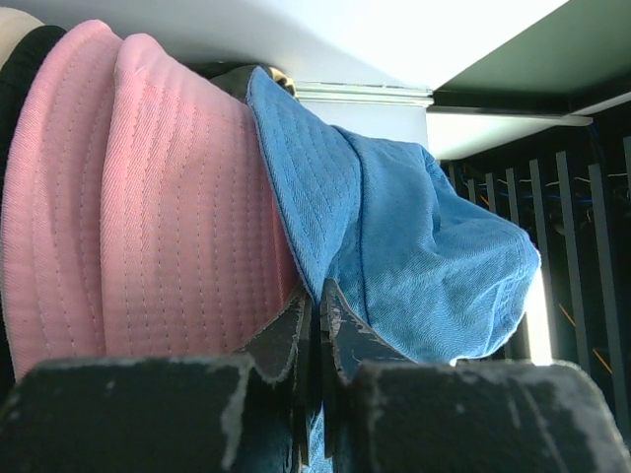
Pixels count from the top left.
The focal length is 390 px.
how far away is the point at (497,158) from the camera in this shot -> ~213 centimetres
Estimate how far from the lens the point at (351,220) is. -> ~16 centimetres
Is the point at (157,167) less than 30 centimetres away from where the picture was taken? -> yes
